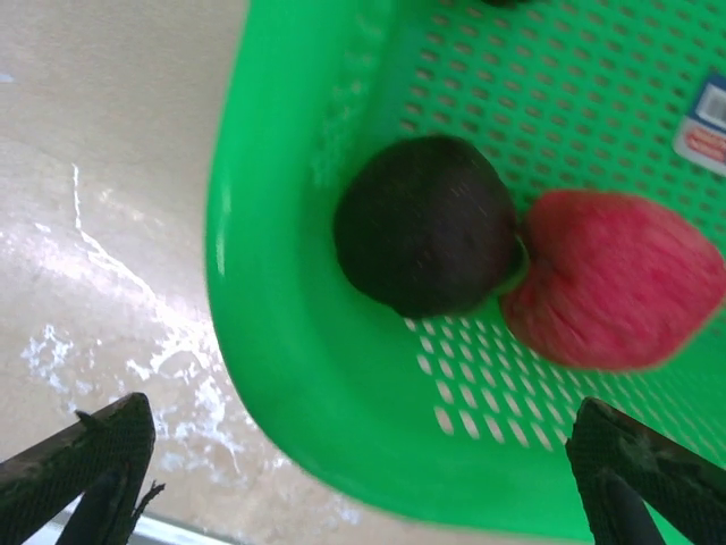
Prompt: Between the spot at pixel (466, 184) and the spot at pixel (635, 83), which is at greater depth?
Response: The spot at pixel (635, 83).

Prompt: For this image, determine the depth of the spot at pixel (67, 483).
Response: 6.8 cm.

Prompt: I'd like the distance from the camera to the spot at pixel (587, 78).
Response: 17.8 cm.

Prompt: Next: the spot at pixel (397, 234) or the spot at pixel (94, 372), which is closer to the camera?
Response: The spot at pixel (397, 234).

